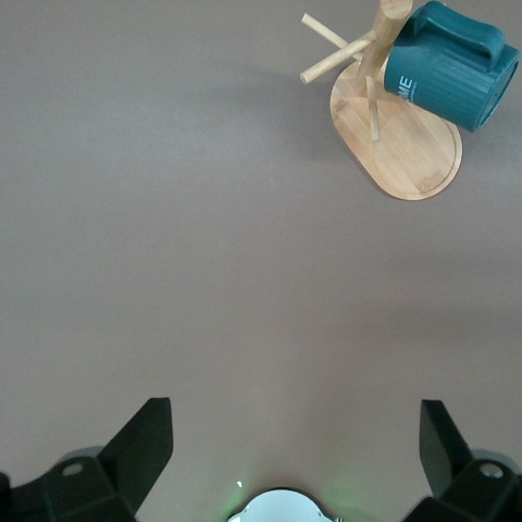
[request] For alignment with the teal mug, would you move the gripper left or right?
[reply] right
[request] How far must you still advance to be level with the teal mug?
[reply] 215 millimetres
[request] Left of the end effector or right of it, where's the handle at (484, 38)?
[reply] right
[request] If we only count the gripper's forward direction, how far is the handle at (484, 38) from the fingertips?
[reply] 186 millimetres
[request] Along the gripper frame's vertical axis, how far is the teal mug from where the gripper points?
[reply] 216 millimetres up
